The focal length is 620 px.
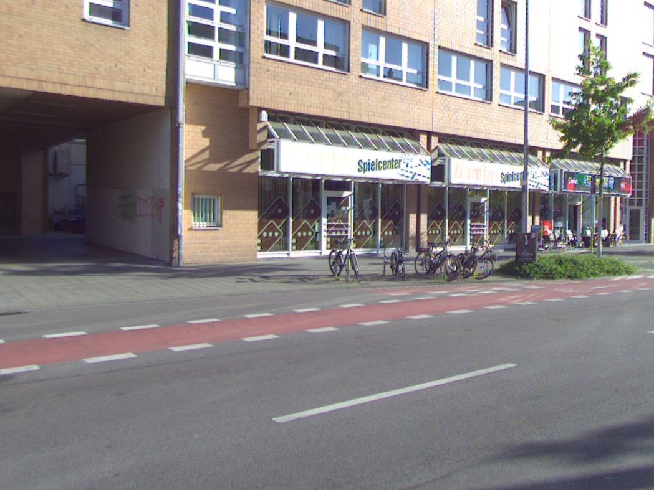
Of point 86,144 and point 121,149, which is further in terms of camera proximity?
point 86,144

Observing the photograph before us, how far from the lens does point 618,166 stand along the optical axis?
3213cm

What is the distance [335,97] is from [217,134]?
4284mm

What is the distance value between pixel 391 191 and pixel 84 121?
11.3m

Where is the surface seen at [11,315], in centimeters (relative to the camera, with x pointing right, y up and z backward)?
(-498, -107, -1028)

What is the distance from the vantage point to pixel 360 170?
68.7 feet

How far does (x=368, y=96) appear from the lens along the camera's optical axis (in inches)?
852

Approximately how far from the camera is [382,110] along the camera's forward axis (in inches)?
867

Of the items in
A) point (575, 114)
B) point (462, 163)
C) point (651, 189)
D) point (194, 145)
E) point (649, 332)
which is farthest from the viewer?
point (651, 189)

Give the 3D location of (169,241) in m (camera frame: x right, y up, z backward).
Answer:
(-4.41, 0.09, -17.86)

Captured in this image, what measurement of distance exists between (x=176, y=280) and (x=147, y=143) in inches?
237

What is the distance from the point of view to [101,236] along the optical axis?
2287cm

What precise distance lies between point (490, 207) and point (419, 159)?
6.37 metres

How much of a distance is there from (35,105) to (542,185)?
795 inches

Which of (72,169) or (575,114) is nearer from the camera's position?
(575,114)

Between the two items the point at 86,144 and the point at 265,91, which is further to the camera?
the point at 86,144

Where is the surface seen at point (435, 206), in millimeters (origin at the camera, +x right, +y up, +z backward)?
(4488, 1543, -25206)

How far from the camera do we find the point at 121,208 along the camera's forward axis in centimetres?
2105

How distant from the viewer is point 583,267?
18.5 metres

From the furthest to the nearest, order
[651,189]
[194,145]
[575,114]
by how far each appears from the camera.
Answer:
[651,189], [575,114], [194,145]

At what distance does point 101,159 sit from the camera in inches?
894

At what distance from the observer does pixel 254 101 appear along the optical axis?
18997mm

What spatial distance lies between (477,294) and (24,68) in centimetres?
1188
